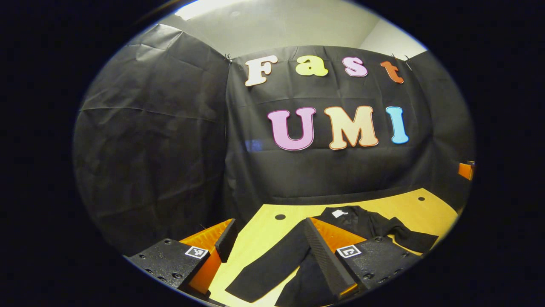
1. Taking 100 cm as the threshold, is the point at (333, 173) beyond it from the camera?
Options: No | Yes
No
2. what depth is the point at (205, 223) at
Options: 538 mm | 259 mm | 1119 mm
538 mm
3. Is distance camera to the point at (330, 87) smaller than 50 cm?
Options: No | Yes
No
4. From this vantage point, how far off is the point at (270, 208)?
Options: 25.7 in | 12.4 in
25.7 in
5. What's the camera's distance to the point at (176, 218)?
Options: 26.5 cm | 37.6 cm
37.6 cm
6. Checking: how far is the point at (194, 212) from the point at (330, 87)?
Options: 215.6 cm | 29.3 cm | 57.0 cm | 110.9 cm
110.9 cm
